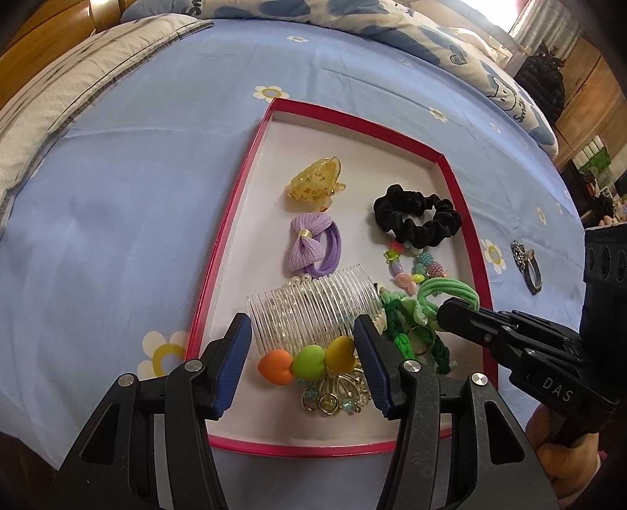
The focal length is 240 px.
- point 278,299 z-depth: 14.2 centimetres
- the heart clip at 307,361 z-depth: 11.4 centimetres
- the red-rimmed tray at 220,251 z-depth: 13.5 centimetres
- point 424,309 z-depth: 14.4 centimetres
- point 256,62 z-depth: 29.5 centimetres
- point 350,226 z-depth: 19.0 centimetres
